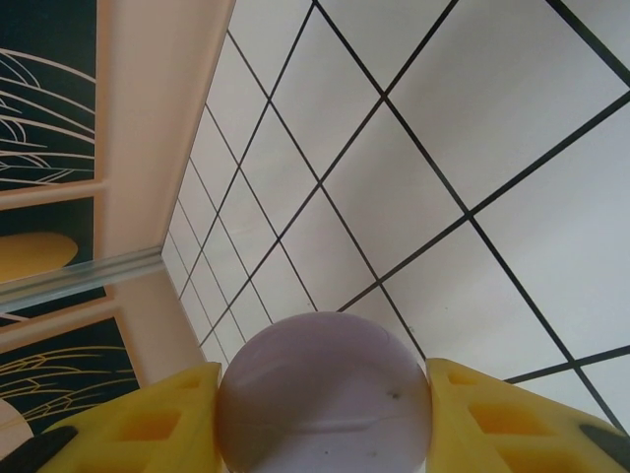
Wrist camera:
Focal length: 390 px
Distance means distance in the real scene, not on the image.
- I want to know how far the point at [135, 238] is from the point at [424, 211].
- Approximately 646 millimeters
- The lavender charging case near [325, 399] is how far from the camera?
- Approximately 78 millimeters
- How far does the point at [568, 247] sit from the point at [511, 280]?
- Approximately 38 millimeters
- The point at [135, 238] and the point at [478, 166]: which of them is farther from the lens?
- The point at [135, 238]
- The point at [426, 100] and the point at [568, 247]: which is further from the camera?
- The point at [426, 100]
